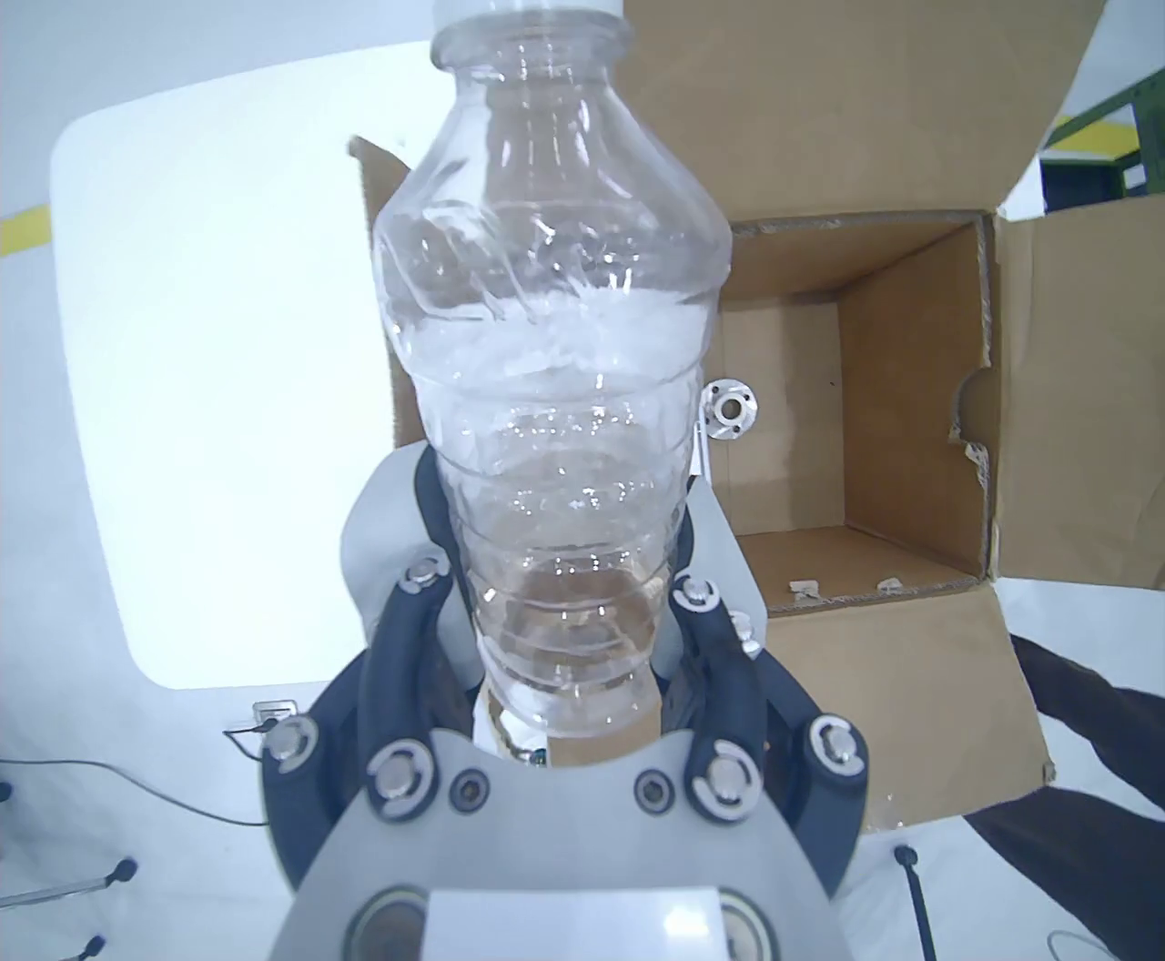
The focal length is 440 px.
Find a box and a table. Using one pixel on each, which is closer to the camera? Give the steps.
Box: pixel (910, 383), depth ≈ 31.6 cm
Table: pixel (227, 363), depth ≈ 40.0 cm
Depths: 31.6 < 40.0
Answer: box
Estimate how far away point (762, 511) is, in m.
0.420
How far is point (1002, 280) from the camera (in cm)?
23.2
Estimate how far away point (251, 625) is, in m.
0.435
